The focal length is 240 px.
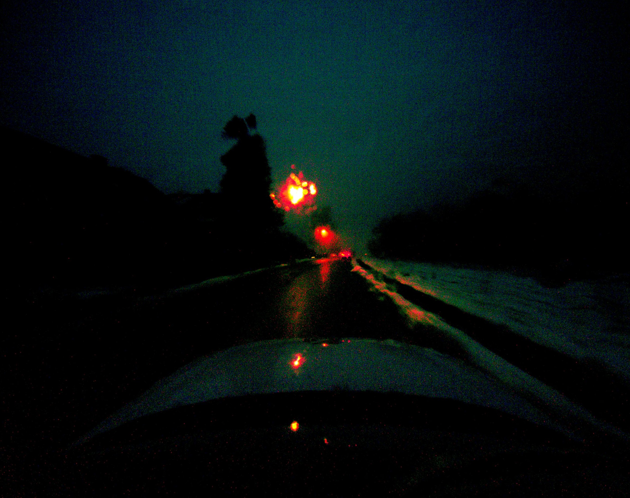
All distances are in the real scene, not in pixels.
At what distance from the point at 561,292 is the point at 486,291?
3154 mm

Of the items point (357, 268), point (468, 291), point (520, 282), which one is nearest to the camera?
point (468, 291)

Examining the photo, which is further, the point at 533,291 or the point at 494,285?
the point at 494,285

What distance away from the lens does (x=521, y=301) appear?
5.22 m

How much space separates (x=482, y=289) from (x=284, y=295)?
19.2 ft

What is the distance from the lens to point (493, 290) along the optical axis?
7165 mm

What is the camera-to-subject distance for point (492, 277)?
40.3 feet

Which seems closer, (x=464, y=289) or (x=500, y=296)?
(x=500, y=296)

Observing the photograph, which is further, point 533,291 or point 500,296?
point 533,291

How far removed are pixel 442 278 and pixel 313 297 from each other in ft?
19.9

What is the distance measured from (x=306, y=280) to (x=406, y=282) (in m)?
4.67

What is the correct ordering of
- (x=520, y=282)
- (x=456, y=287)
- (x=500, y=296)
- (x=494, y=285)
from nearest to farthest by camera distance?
1. (x=500, y=296)
2. (x=456, y=287)
3. (x=494, y=285)
4. (x=520, y=282)

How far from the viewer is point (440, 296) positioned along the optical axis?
6.30 metres

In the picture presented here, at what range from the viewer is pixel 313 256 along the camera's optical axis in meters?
50.5

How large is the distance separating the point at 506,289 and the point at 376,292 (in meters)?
4.22

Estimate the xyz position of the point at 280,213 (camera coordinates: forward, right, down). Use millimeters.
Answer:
(35642, -5820, -5038)

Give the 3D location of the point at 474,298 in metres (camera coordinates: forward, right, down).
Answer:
(5.61, 3.68, 1.19)

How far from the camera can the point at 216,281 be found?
11.0 meters

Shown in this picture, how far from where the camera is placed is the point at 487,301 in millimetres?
5372

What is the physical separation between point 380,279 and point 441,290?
3.13m

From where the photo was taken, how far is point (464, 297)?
227 inches

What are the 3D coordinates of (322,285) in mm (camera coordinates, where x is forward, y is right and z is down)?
(9591, 123, 1530)

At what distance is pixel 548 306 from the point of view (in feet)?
16.2
